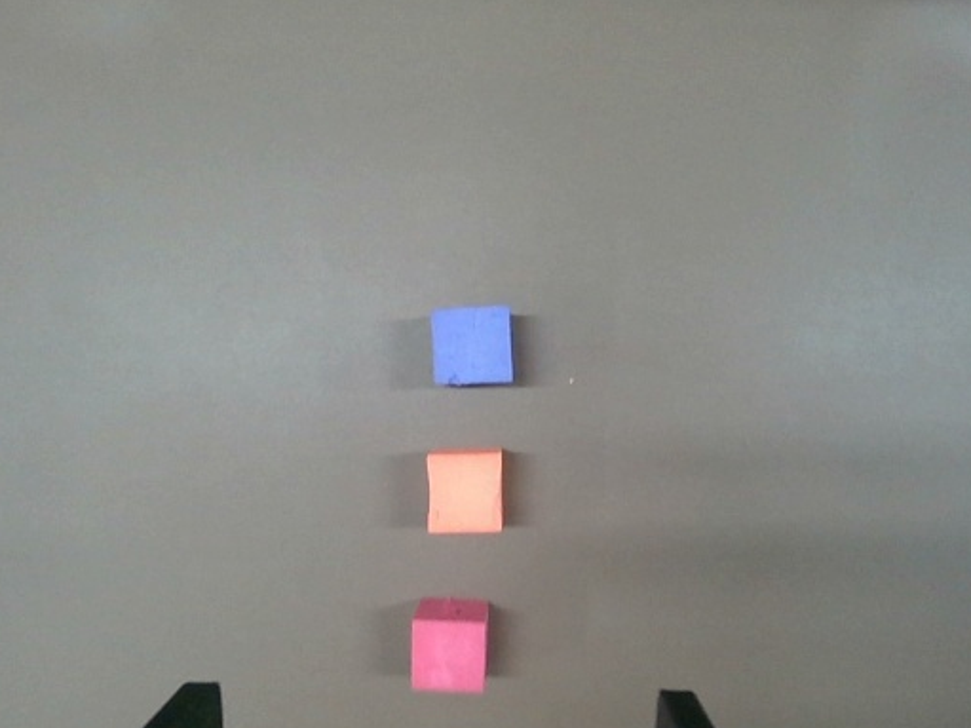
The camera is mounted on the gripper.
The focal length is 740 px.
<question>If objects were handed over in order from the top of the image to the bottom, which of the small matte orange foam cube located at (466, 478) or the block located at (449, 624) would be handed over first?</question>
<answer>The small matte orange foam cube.</answer>
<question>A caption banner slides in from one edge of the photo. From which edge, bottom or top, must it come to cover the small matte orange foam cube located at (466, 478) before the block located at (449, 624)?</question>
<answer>Top.</answer>
